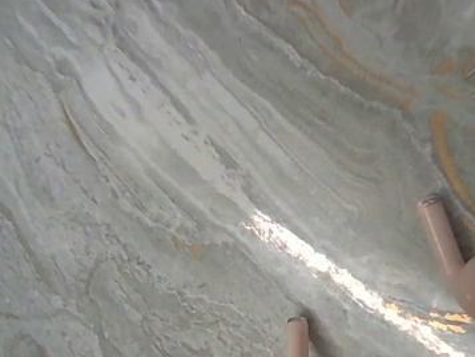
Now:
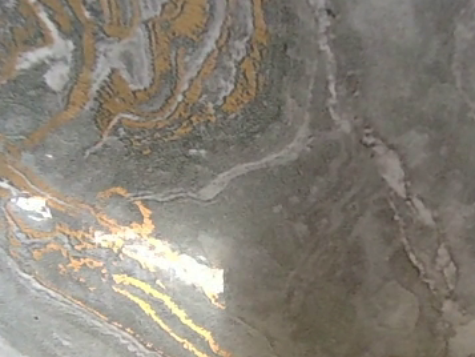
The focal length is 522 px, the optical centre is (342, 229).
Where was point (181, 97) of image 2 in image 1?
out of view
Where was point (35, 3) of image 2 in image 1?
out of view
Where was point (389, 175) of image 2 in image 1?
out of view
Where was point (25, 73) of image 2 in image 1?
out of view
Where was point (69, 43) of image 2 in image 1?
out of view
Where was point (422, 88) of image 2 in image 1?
out of view
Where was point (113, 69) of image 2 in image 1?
out of view
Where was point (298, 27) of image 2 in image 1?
out of view
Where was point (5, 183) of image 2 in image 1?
out of view
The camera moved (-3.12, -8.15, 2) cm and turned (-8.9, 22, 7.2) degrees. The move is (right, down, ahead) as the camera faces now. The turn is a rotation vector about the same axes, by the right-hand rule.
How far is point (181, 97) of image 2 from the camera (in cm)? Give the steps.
In image 1: out of view, so can't triangulate
Estimated depth ≈ 7.7 cm
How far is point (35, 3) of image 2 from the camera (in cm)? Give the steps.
In image 1: out of view, so can't triangulate
Estimated depth ≈ 7.3 cm
